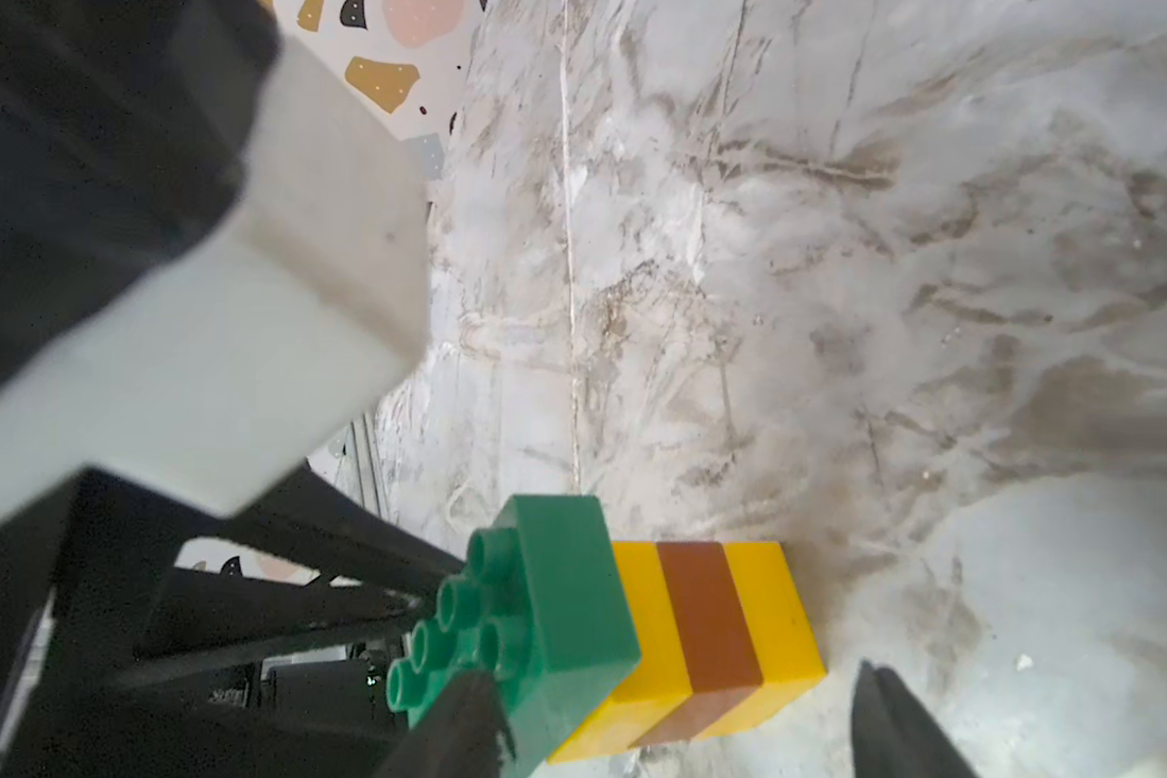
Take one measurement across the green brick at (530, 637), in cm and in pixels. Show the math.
True size ≈ 3.4 cm
Edges: (460, 573), (601, 702)
Size in pixels = √((601 - 460)² + (702 - 573)²) = 191 px
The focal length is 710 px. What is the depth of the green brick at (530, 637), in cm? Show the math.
Depth = focal length · true size / size in pixels = 710 · 3.4 / 191 = 12.6 cm
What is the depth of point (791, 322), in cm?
19.6
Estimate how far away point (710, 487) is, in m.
0.213
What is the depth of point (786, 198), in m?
0.207
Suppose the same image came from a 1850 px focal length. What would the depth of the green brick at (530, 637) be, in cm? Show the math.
Depth = focal length · true size / size in pixels = 1850 · 3.4 / 191 = 32.9 cm
